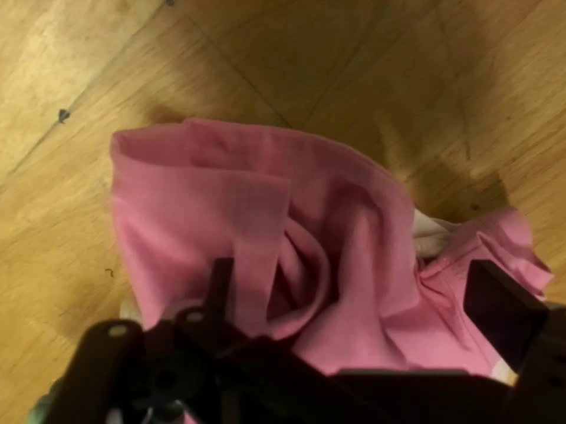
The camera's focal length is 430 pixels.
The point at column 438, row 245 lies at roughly 22.0 cm from the camera.
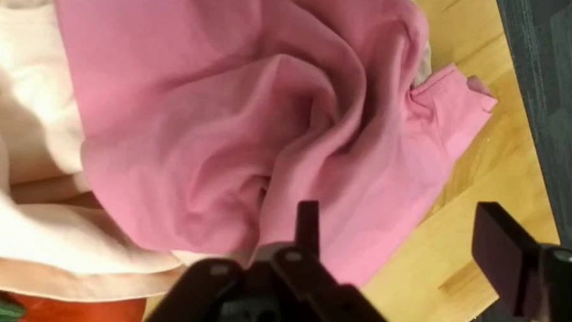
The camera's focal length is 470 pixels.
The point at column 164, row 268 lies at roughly 28.3 cm from the camera.
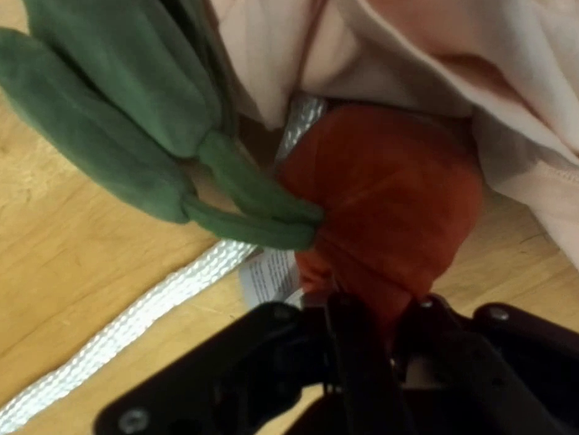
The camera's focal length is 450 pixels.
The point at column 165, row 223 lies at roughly 19.7 cm from the camera.
